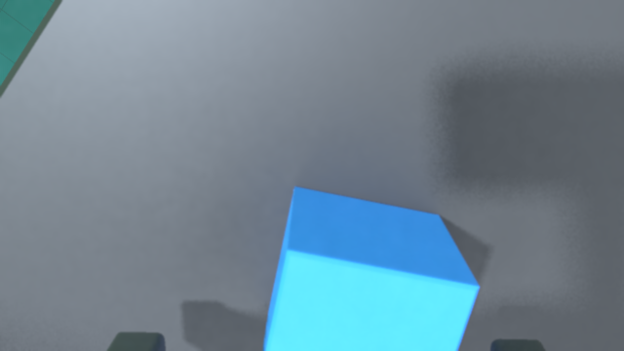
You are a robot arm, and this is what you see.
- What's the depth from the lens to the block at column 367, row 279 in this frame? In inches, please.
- 3.4 inches.
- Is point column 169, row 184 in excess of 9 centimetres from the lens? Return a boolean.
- True
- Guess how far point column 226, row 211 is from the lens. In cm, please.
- 11.8 centimetres.
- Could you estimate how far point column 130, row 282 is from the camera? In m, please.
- 0.124 metres.
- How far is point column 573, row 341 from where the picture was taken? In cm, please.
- 12.8 centimetres.
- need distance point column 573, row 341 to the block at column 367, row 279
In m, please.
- 0.071 metres.
